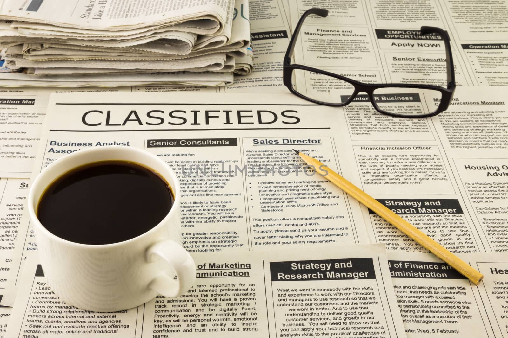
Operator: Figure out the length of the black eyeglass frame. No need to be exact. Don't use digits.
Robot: one hundred forty millimetres
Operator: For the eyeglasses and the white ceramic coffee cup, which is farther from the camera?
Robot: the eyeglasses
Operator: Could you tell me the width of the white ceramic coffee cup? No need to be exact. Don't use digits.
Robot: eighty-six millimetres
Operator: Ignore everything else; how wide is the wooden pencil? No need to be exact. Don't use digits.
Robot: seven millimetres
